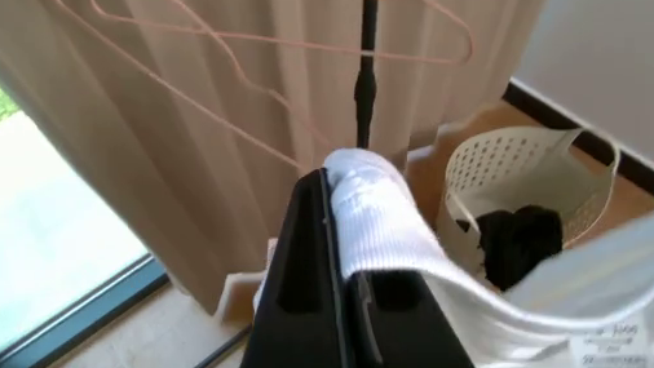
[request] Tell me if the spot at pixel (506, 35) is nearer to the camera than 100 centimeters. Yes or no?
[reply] no
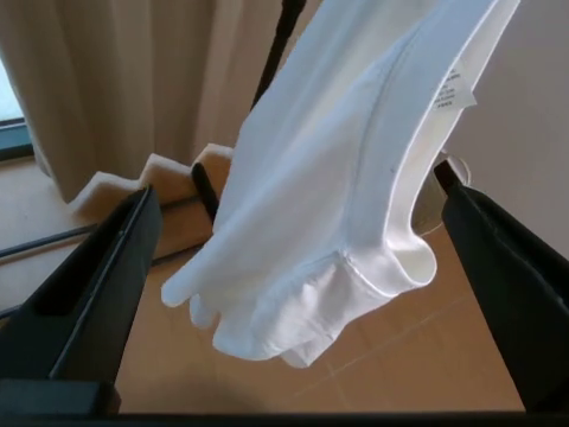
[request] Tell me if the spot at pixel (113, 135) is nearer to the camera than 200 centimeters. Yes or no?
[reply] yes
